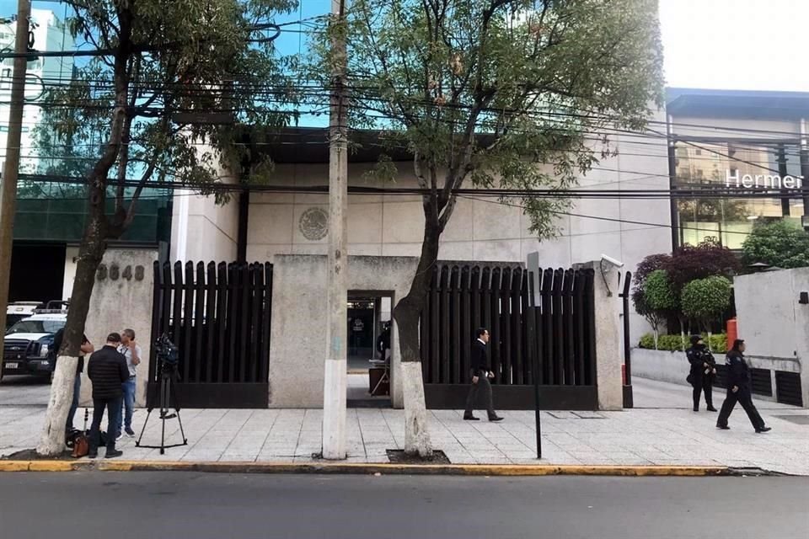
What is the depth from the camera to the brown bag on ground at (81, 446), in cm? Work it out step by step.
Opposite edges: (83, 432), (79, 458)
True size parallel to the image plane ≈ 35.6 cm
Size in pixels = sqrt((83 - 79)^2 + (458 - 432)^2) = 26 px
Focal length ≈ 580 px
Distance = focal length * true size / size in pixels = 580 * 35.6 / 26 = 794.2 cm
